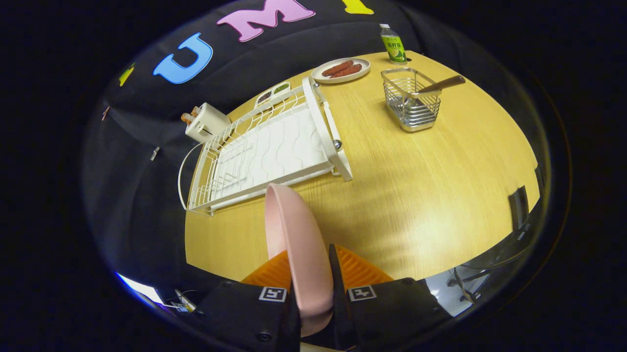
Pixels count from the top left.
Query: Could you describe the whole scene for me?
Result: A gripper reaches over a light wooden table with a white dish rack on it. Further back are a plate of reddish-brown, sausage-like food, a metal wire basket and a bottle with a green label. Behind the table is a dark backdrop with large colourful letters.
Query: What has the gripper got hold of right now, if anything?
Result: It is holding a pink dish, tilted up on its edge between its jaws.
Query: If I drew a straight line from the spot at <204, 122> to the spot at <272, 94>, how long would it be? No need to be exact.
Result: 28 centimetres.
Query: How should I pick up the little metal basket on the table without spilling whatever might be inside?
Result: Grip it firmly by its handle or opposite sides of the rim, and keep it level as you lift.
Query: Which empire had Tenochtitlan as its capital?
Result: The Aztec Empire
